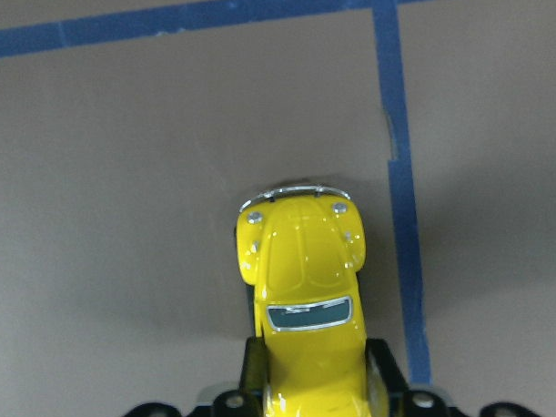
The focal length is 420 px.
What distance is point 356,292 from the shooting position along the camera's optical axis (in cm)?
14.8

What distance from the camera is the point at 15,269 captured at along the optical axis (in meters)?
0.172

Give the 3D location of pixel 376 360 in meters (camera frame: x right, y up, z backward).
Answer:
(0.032, -0.049, -0.135)

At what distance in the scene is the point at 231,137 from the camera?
0.169 metres

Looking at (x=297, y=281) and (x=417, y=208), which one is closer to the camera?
(x=297, y=281)

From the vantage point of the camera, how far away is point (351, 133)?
6.73 inches

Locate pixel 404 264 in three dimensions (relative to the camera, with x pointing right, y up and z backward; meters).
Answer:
(0.054, -0.024, -0.180)

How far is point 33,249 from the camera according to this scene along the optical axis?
0.171m

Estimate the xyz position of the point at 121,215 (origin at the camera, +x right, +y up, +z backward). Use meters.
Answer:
(-0.063, -0.003, -0.171)

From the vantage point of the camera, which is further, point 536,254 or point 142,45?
point 536,254

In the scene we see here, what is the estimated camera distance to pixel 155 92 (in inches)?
6.49

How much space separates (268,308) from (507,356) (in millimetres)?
120

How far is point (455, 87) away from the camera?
0.170 metres

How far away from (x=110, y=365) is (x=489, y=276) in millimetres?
168

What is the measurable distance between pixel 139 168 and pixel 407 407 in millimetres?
127

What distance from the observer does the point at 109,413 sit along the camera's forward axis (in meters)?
0.184

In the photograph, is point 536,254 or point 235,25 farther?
point 536,254

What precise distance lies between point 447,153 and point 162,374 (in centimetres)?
15.3

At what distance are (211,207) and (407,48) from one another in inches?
3.96

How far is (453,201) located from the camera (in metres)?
0.177

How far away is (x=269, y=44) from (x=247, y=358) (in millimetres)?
116
